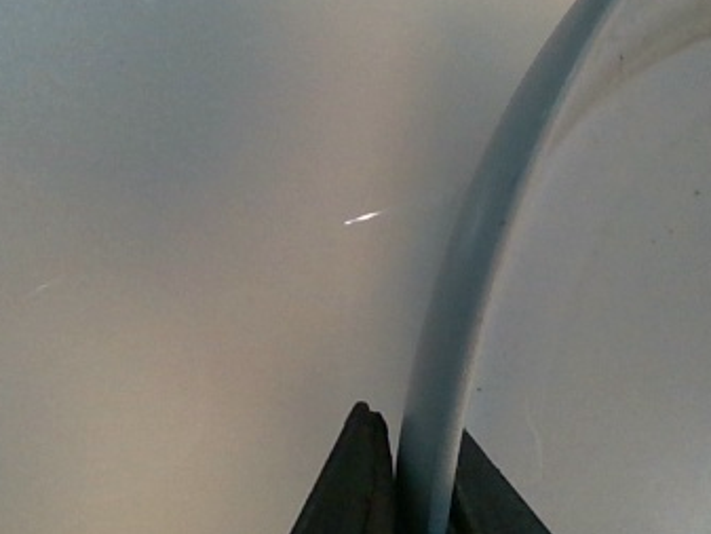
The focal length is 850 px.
Which one is farther, camera-wise: the spot at pixel <585, 520> or the spot at pixel <300, 340>? My answer is the spot at pixel <300, 340>.
distance the spot at pixel <690, 389> and the spot at pixel <695, 465> Close to 1.3 centimetres.
I'm trying to figure out if the spot at pixel <74, 473> or the spot at pixel <591, 497> is closer to the camera. Which? Looks like the spot at pixel <591, 497>.
Tell me the distance from the viewpoint to the spot at pixel <621, 378>. It's about 13.1 centimetres away.
In this picture, how far from the camera is the spot at pixel <695, 465>? The spot at pixel <695, 465> sits about 14.2 centimetres away.
Distance between the spot at pixel <621, 378> and the spot at pixel <585, 520> please About 2.2 centimetres, straight-line.
distance from camera to the spot at pixel <690, 389>? I'd estimate 14.0 centimetres.
From the spot at pixel <74, 473>, how far is the spot at pixel <300, 340>? I get 13.3 centimetres.
